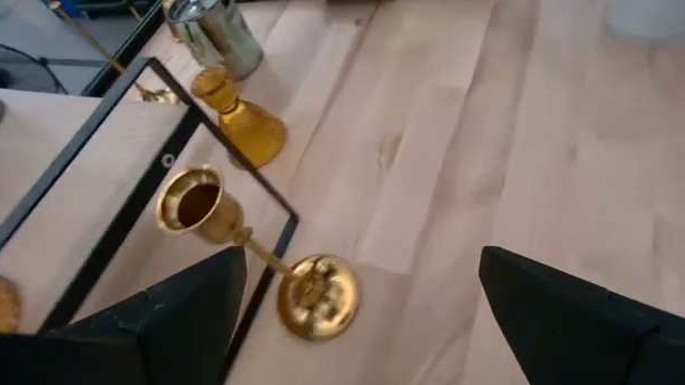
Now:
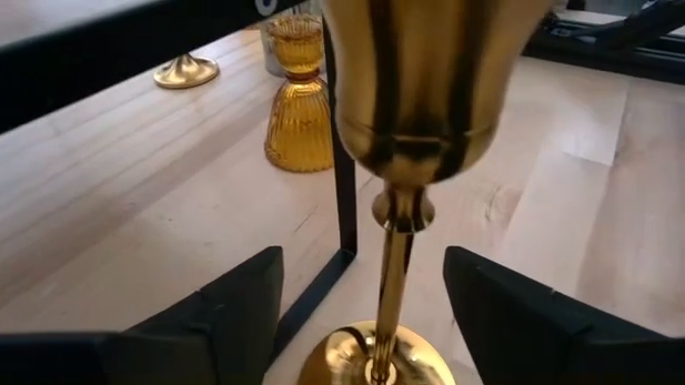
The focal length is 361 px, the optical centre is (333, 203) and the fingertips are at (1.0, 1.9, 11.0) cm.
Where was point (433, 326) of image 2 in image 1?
[346, 246]
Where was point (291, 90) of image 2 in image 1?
[226, 119]
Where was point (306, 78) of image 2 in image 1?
[232, 108]
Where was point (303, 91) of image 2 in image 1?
[234, 115]
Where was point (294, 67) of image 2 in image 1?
[220, 107]
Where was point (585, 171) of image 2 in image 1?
[448, 99]
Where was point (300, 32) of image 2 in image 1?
[213, 86]
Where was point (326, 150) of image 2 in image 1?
[267, 144]
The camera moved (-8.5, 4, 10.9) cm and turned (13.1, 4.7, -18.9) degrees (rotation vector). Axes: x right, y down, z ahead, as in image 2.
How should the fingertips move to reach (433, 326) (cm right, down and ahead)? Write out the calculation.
Same point in image 1: (346, 246)
Lens distortion: small
Without the rotation = (346, 246) rotated by (-13.1, -4.7, 18.9) degrees = (287, 329)
Disparity in x = 287 − 433 = -146 px
Pixels from centre = 287 − 333 = -46 px
Depth = (focal length × move right − pixels from centre × move ahead) / disparity = (361 × (-8.5) − (-46) × 10.9) / (-146) = (-3068.5 − (-501.4)) / (-146) = -2567.1 / (-146) = 17.6 cm
Right of the camera = (x − centre x) × depth / focal length = (433 − 333) × 17.6 / 361 = 4.9 cm
Down from the camera = (y − centre y) × depth / focal length = (326 − 203) × 17.6 / 361 = 6.0 cm
Offset = (right, down, depth) − fingertips = (4.9, 6.0, 17.6) − (1.0, 1.9, 11.0) = (3.9, 4.1, 6.6) cm
If I closed now, would that point be between the fingertips? no
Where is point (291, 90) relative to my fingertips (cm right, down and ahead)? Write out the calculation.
Same point in image 1: (226, 119)
Lens distortion: small
Without the rotation = (226, 119) rotated by (-13.1, -4.7, 18.9) degrees = (218, 166)
Disparity in y = 166 − 90 = 76 px
Pixels from centre = 166 − 203 = -37 px
Depth = (focal length × move down − pixels from centre × move ahead) / disparity = (361 × 4 − (-37) × 10.9) / 76 = (1444 − (-403.3)) / 76 = 1847.3 / 76 = 24.3 cm
Right of the camera = (x − centre x) × depth / focal length = (291 − 333) × 24.3 / 361 = -2.8 cm
Down from the camera = (y − centre y) × depth / focal length = (90 − 203) × 24.3 / 361 = -7.6 cm
Offset = (right, down, depth) − fingertips = (-2.8, -7.6, 24.3) − (1.0, 1.9, 11.0) = (-3.8, -9.5, 13.3) cm
If I closed now, would that point be between the fingertips? no
